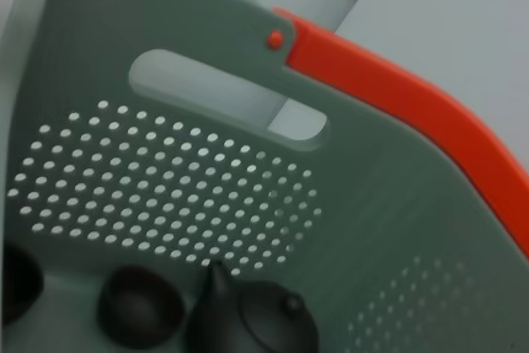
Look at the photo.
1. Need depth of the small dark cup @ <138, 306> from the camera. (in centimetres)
41.3 centimetres.
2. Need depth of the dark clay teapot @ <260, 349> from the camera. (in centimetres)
40.0 centimetres.
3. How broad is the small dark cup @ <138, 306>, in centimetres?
4.7 centimetres.
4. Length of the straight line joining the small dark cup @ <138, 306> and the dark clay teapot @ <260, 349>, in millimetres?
72 millimetres.
